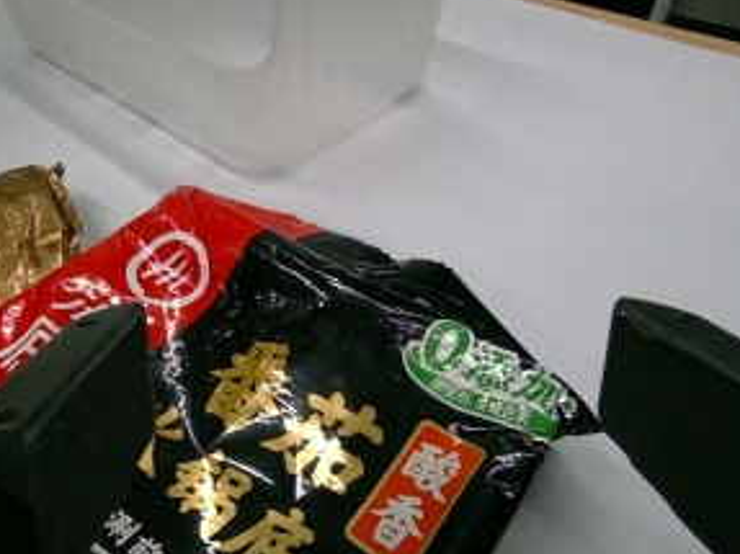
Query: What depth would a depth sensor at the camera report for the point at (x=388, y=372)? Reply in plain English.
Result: About 5.4 inches.
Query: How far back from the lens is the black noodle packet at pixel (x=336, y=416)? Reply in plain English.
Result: 5.2 inches, roughly.
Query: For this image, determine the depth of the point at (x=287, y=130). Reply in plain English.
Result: Close to 9.1 inches.
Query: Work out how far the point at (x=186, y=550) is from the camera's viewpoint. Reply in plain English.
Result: It's roughly 4.5 inches from the lens.
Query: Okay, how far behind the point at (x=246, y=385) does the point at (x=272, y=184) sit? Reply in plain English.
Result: Roughly 4.0 inches farther from the camera.
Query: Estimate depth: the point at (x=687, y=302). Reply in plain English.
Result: Depth: 8.1 inches.
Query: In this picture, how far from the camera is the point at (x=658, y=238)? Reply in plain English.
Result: It's about 9.0 inches away.
